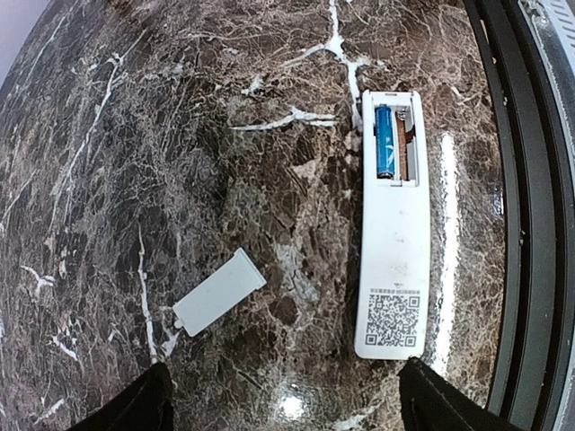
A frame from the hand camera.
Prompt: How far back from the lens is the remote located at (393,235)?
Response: 5.7 in

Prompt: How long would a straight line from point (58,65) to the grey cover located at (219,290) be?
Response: 15.1 in

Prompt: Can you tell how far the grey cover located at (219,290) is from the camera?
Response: 7.1 in

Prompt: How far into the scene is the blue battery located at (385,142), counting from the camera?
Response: 6.2 in

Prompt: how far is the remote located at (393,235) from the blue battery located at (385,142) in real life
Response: 2.0 in

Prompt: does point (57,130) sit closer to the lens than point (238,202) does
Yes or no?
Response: No

